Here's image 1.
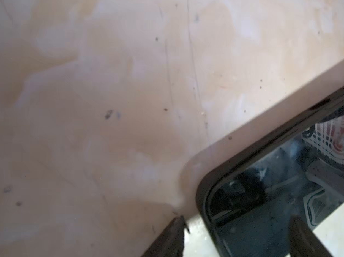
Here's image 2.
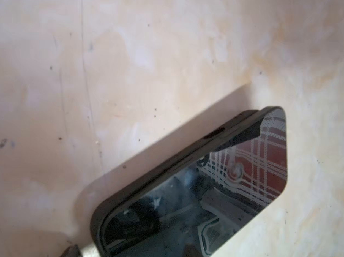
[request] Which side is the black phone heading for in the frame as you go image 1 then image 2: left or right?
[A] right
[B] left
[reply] [B] left
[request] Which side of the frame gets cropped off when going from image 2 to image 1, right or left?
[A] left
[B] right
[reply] [B] right
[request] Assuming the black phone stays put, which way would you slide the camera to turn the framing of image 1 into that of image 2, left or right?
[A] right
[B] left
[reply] [A] right
